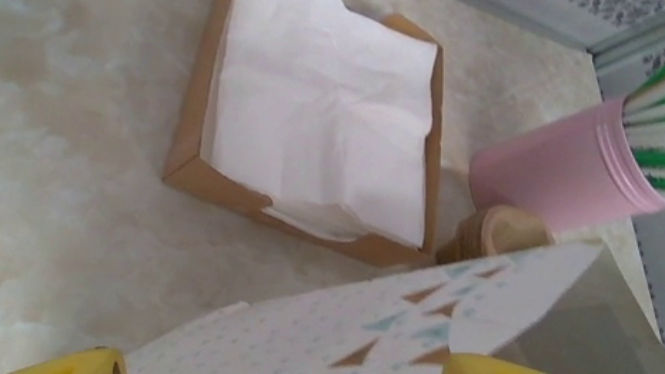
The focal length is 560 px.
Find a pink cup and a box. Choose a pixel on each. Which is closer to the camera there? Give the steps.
Pink cup: at (570, 172), depth ≈ 48.9 cm
Box: at (186, 172), depth ≈ 36.8 cm
Comparison: 36.8 < 48.9
Closer to the camera: box
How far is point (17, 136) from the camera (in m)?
0.348
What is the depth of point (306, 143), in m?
0.412
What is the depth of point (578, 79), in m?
0.774
